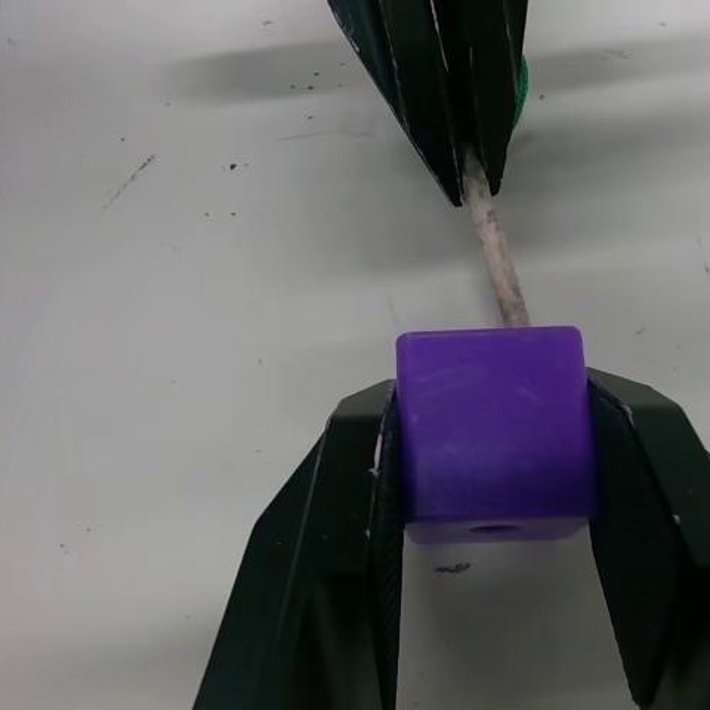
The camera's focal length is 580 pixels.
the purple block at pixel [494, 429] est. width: 3 cm.
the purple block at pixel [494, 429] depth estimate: 8 cm.
